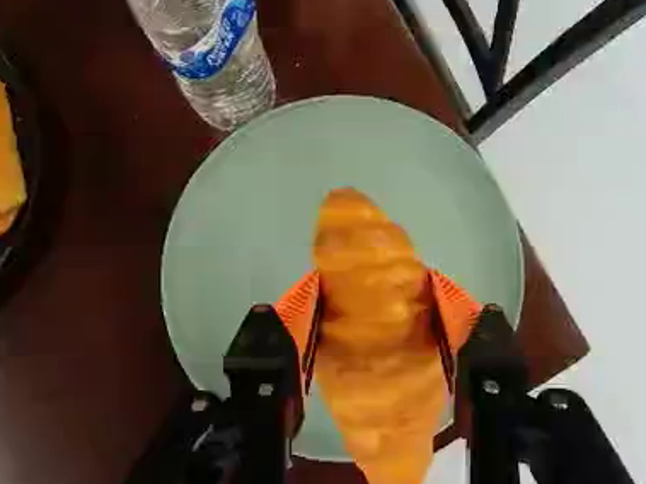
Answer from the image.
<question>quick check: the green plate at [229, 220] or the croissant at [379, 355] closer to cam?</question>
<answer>croissant</answer>
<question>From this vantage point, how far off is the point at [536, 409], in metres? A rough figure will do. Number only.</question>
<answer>0.12</answer>
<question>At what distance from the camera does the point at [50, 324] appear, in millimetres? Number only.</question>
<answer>312</answer>
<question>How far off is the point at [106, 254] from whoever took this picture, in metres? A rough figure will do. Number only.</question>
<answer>0.32</answer>
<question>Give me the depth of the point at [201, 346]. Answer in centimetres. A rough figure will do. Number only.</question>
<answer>29</answer>
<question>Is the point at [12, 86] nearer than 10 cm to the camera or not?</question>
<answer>No.</answer>
